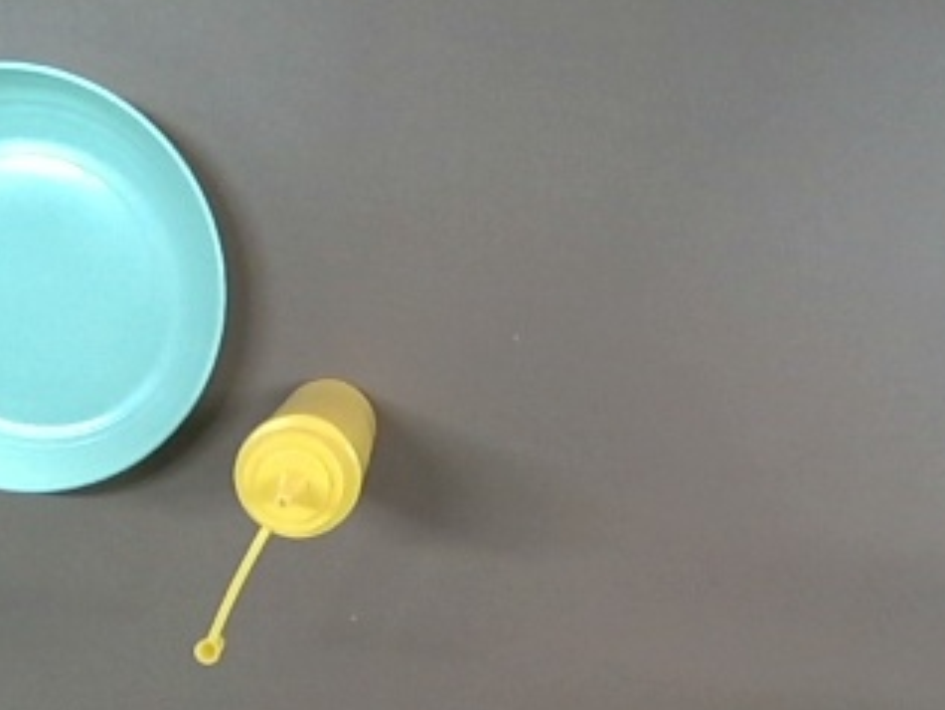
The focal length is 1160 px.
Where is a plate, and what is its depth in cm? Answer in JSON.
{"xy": [19, 266], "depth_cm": 55.6}
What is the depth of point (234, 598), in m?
0.56
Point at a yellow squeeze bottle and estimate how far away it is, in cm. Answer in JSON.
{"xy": [302, 460], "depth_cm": 42.5}
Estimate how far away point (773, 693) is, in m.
0.60
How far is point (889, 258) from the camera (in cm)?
55.3
